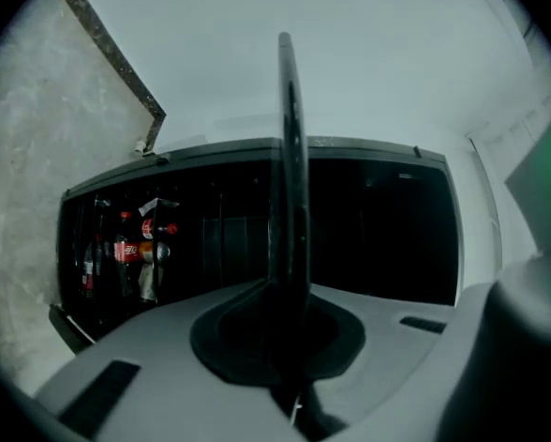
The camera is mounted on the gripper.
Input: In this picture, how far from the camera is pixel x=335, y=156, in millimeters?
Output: The depth is 151 mm.
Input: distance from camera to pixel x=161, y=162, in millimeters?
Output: It's 154 mm away.
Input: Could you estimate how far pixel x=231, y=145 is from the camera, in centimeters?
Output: Roughly 15.2 cm.
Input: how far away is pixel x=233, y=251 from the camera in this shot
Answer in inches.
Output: About 16.8 in.
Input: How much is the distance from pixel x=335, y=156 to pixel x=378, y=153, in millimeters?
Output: About 67 mm, straight-line.
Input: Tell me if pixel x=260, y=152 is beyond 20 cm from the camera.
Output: No
